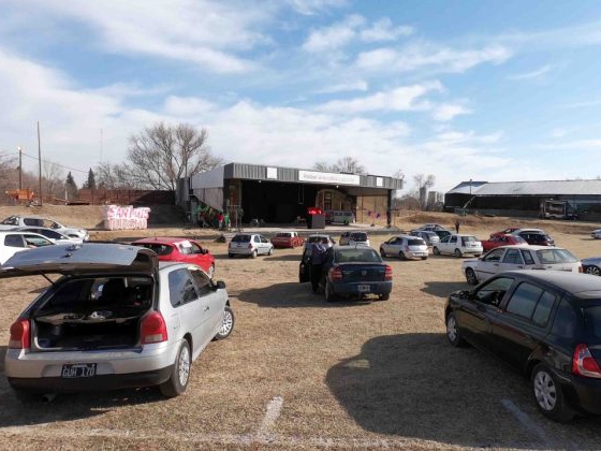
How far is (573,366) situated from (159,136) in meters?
78.7

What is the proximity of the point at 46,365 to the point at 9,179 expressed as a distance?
7211 cm

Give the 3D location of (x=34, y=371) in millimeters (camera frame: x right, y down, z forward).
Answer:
(-2630, 1448, 4790)

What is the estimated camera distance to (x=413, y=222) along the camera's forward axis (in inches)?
2381

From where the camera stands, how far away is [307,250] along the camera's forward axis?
50.2ft

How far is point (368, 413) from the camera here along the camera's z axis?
475 cm

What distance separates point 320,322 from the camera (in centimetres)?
893

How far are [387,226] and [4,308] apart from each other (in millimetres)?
39034

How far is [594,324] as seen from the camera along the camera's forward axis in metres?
4.27

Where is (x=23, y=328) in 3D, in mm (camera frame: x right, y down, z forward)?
(-2841, 1056, 4964)

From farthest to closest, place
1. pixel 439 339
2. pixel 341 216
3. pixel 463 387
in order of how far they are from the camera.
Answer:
pixel 341 216 > pixel 439 339 > pixel 463 387

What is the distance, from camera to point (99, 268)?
5.19 metres

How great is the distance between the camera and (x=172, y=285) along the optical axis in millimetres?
5655

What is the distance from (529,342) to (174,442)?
3.79 meters

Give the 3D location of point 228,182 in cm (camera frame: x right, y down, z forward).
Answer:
(-612, -371, 3974)

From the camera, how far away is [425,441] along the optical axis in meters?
4.14

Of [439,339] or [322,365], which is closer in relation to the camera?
[322,365]

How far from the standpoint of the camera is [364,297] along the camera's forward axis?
37.7ft

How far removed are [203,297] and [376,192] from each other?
45336 mm

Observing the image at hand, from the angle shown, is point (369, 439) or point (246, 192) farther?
point (246, 192)

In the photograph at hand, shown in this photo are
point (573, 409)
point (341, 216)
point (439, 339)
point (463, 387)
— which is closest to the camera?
point (573, 409)

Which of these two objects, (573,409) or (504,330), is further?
(504,330)

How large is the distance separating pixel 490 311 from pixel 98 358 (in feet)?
15.5
